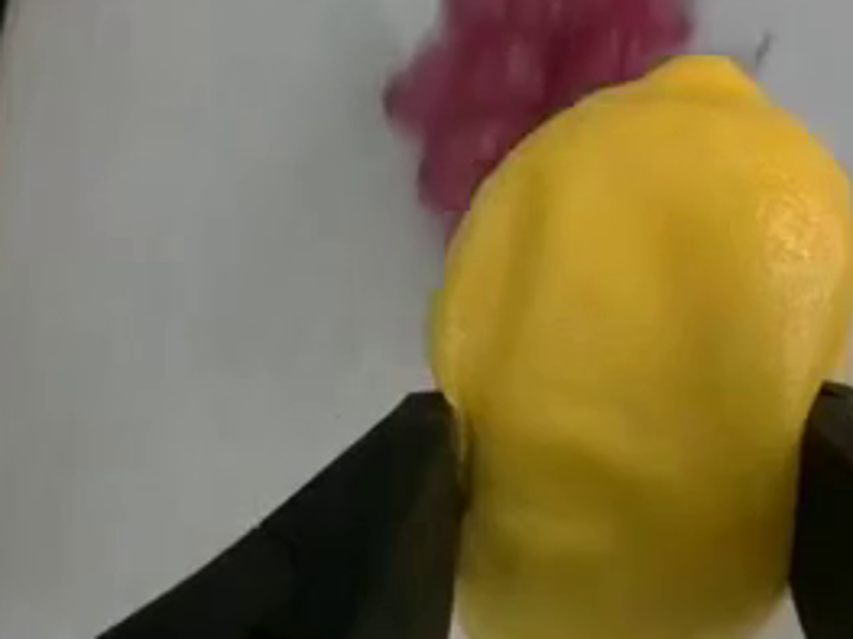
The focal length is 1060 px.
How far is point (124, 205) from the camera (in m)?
0.278
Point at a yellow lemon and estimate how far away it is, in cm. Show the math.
Location: (647, 309)
Edges: (434, 327), (807, 414)
Apparent size = sqrt((807 - 434)**2 + (414 - 327)**2) = 383 px
Real size ~ 3.7 cm
Distance from the camera = focal length * real size / apparent size = 1060 * 3.7 / 383 = 10.2 cm
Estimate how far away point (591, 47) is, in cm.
22.5
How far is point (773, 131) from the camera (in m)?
0.105
